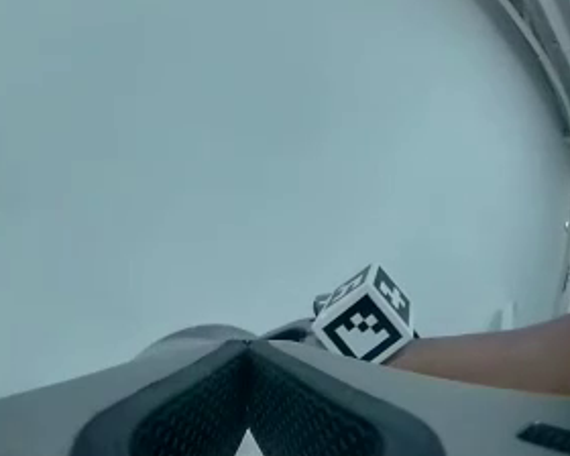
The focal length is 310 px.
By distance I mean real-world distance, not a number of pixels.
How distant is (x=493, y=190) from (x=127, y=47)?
163.2 centimetres

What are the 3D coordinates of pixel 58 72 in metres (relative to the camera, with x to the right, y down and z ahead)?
(-0.407, -0.279, 0.421)

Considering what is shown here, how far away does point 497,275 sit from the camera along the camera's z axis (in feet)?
5.145

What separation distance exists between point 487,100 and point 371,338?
5.027 feet

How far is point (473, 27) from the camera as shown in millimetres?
1200

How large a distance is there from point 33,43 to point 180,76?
0.966 ft

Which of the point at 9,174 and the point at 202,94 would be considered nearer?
the point at 9,174

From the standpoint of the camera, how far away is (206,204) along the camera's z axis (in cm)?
62.4

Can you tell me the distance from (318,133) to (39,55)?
0.643 metres

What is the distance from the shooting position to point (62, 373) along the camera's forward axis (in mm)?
502

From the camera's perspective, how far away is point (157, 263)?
1.918 ft

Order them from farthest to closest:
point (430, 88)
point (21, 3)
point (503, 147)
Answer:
point (503, 147), point (430, 88), point (21, 3)

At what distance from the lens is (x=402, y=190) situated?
3.192 ft

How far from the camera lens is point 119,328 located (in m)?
0.559

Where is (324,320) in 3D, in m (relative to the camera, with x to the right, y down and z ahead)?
(0.036, 0.083, 0.276)

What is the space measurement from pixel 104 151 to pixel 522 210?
217.2 cm

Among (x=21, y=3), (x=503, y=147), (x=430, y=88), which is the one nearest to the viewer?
(x=21, y=3)

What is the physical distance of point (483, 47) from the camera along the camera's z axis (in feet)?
4.154

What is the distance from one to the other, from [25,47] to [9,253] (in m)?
0.385

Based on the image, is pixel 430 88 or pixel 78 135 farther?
pixel 430 88

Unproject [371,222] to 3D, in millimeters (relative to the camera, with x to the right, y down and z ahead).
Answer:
(255, -13, 909)

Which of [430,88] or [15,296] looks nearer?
[15,296]

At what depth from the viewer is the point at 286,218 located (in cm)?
73.9
